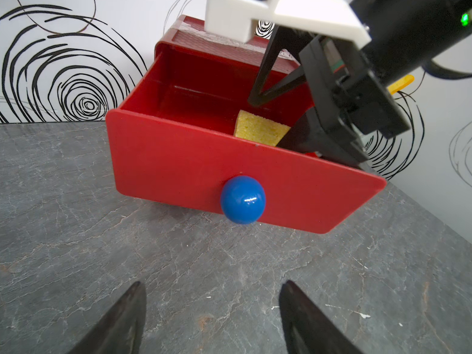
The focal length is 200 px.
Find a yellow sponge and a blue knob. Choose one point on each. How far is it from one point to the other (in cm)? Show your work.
Yellow sponge: pixel (257, 129), depth ≈ 23.1 cm
Blue knob: pixel (242, 198), depth ≈ 12.9 cm
Offset across the image ≈ 7.0 cm
Depth offset = 23.1 - 12.9 = 10.2 cm
Distance = √(offset across the image² + depth offset²) = √(7.0² + 10.2²) = 12.4 cm
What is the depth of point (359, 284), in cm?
32.1
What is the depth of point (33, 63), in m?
0.39
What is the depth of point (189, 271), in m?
0.28
